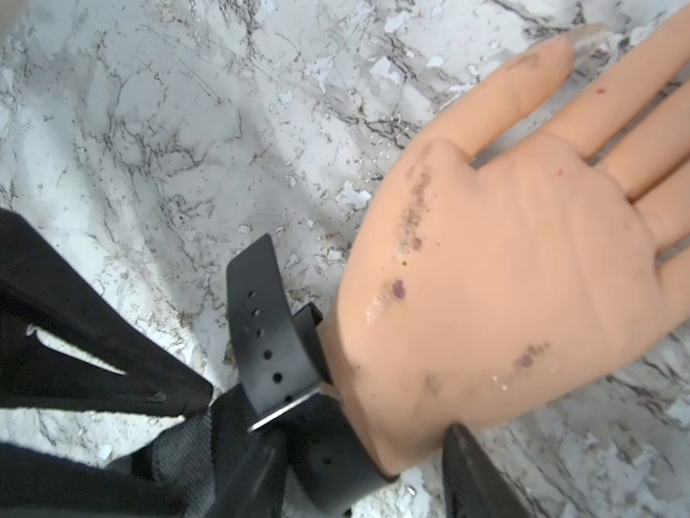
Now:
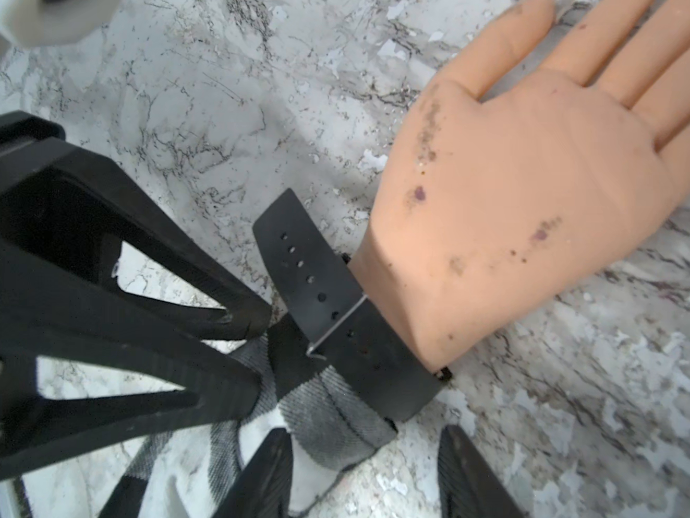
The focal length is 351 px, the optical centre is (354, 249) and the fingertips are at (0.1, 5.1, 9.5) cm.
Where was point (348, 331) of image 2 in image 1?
[301, 415]
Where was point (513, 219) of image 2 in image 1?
[498, 334]
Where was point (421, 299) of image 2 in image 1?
[390, 415]
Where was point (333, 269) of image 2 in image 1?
[294, 348]
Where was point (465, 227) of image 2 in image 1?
[446, 339]
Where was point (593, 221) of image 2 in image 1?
[582, 351]
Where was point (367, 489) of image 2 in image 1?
out of view
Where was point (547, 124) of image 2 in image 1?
[548, 212]
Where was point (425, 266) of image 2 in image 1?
[397, 379]
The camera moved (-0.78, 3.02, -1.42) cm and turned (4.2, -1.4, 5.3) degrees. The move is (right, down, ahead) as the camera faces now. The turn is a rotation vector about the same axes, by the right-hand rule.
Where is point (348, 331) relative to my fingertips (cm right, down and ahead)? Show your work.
Same point in image 1: (301, 415)
Lens distortion: small
Without the rotation = (301, 415) rotated by (-4.2, 1.4, -5.3) degrees = (325, 451)
Shift in y = 451 - 331 = 120 px
Pixels from centre = 451 - 249 = 202 px
Depth = (focal length * move down - pixels from centre * move ahead) / shift = (351 * 3.02 - 202 * (-1.42)) / 120 = (1060.02 - (-286.84)) / 120 = 1346.86 / 120 = 11.2 cm
Right of the camera: about -0.2 cm
Down from the camera: about 2.4 cm
Offset = (right, down, depth) - fingertips = (-0.2, 2.4, 11.2) - (0.1, 5.1, 9.5) = (-0.3, -2.7, 1.7) cm
Would the fingertips close on that exact spot? no
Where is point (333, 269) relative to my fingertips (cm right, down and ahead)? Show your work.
Same point in image 1: (294, 348)
Lens distortion: small
Without the rotation = (294, 348) rotated by (-4.2, 1.4, -5.3) degrees = (312, 381)
Shift in y = 381 - 269 = 112 px
Pixels from centre = 381 - 249 = 132 px
Depth = (focal length * move down - pixels from centre * move ahead) / shift = (351 * 3.02 - 132 * (-1.42)) / 112 = (1060.02 - (-187.44)) / 112 = 1247.46 / 112 = 11.1 cm
Right of the camera = (x - centre x) * depth / focal length = (333 - 354) * 11.1 / 351 = -0.7 cm
Down from the camera = (y - centre y) * depth / focal length = (269 - 249) * 11.1 / 351 = 0.6 cm
Offset = (right, down, depth) - fingertips = (-0.7, 0.6, 11.1) - (0.1, 5.1, 9.5) = (-0.8, -4.5, 1.6) cm
Would the fingertips close on that exact spot? no
